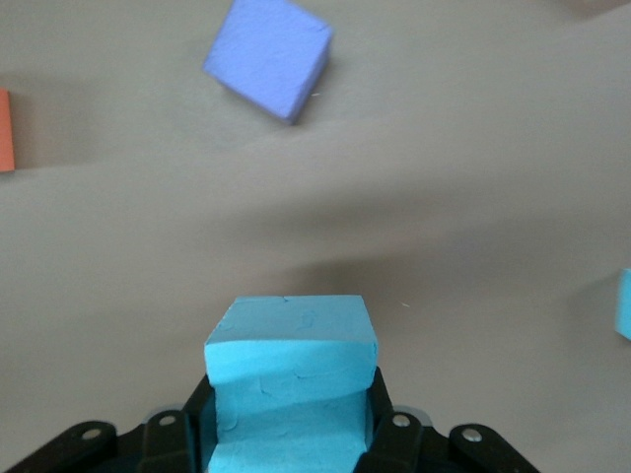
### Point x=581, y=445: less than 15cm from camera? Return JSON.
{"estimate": false}

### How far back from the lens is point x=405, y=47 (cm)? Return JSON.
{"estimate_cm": 28.1}

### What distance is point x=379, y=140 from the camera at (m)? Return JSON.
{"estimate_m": 0.296}

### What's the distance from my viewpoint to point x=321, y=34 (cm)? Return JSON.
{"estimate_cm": 22.0}

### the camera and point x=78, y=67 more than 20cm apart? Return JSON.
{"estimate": true}

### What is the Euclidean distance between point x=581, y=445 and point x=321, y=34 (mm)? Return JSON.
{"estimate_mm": 429}

